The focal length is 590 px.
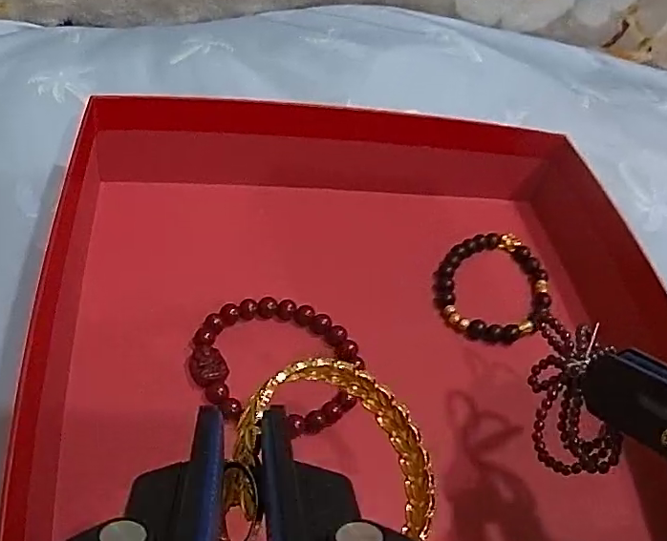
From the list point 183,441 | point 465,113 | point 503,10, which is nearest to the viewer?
point 183,441

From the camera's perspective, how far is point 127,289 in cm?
22.6

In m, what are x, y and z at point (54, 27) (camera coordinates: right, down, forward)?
(-0.188, -0.172, 0.350)

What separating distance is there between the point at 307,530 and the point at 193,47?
320 mm

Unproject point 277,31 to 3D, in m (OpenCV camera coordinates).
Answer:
(-0.033, -0.158, 0.363)

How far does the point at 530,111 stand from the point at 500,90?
0.023 metres

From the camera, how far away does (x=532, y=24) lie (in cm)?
44.4

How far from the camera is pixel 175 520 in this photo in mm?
78

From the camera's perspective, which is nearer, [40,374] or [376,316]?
[40,374]

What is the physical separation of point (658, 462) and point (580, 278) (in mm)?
101

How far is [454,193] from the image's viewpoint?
0.307 m

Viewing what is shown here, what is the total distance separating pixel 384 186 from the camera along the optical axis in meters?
0.296

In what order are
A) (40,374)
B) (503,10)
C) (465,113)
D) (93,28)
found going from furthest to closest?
(503,10)
(93,28)
(465,113)
(40,374)

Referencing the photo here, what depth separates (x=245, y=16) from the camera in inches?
15.27

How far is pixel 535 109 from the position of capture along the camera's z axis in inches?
13.75

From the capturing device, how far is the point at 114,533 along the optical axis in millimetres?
70

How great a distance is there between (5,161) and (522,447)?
0.869ft

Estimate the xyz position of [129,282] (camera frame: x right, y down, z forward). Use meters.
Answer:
(-0.083, 0.005, 0.229)

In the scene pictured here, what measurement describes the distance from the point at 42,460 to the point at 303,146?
7.08 inches

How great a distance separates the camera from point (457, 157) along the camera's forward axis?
11.47 inches

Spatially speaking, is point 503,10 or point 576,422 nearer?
point 576,422

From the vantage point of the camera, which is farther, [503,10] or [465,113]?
[503,10]

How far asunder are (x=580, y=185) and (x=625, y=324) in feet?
0.248
